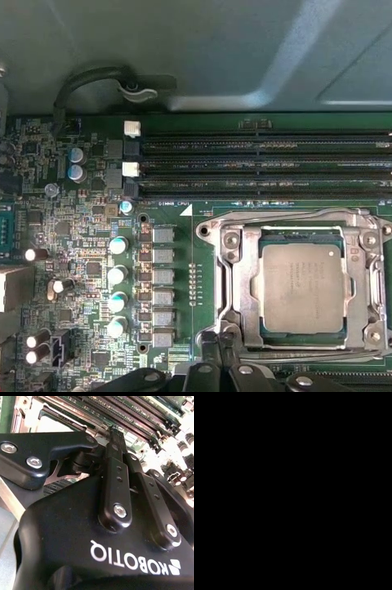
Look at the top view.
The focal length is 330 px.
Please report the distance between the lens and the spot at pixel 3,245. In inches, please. 6.4 in.
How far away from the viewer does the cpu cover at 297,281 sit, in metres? Roughly 0.160 m from the viewpoint.
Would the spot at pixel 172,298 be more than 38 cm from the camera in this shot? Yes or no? no
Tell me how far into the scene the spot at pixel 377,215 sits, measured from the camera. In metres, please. It's roughly 0.173 m from the lens.
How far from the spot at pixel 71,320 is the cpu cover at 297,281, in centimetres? About 11.5 cm apart.
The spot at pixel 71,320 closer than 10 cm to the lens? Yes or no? no
